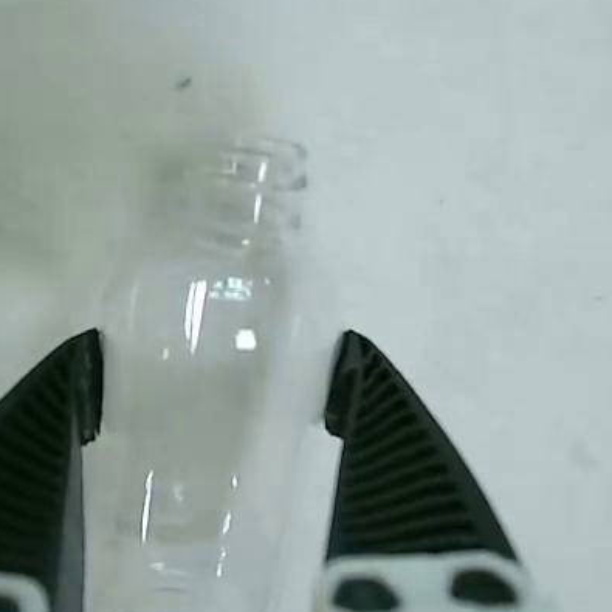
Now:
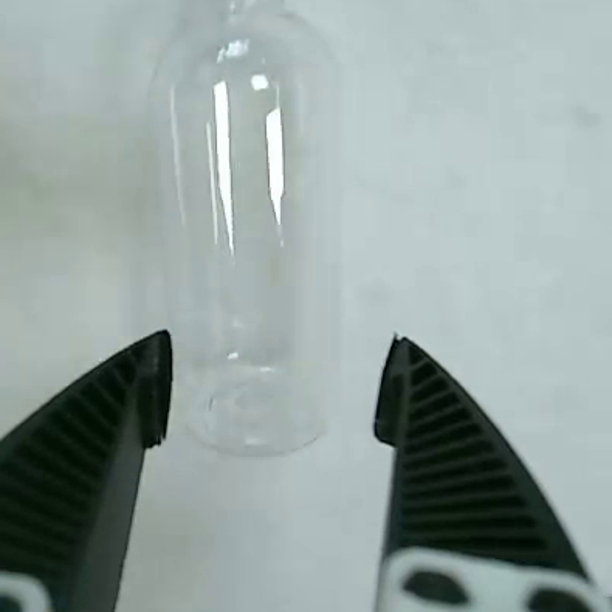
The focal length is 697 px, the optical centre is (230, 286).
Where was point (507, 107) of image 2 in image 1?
[538, 397]
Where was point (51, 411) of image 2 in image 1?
on the gripper
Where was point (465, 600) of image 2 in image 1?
on the gripper
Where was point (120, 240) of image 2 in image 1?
hidden
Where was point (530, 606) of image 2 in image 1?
on the gripper
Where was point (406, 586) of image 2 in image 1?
on the gripper
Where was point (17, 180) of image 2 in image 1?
out of view
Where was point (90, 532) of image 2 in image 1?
on the gripper
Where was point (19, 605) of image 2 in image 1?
on the gripper
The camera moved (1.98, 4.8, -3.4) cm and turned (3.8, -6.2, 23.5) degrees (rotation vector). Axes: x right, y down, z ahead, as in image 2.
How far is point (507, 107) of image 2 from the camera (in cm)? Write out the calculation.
Same point in image 1: (538, 397)
Lens distortion: small
Without the rotation = (538, 397) rotated by (-3.8, 6.2, -23.5) degrees = (664, 294)
Disparity in y = 294 - 107 = 187 px
Pixels from centre = 294 - 286 = 8 px
Depth = (focal length * move down - pixels from centre * move ahead) / disparity = (697 * 4.8 - 8 * (-3.4)) / 187 = (3345.6 - (-27.2)) / 187 = 3372.8 / 187 = 18.0 cm
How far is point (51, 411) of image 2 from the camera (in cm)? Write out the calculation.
Same point in image 1: it moves with the camera, so can't triangulate
Depth by eye ~ 11.0 cm
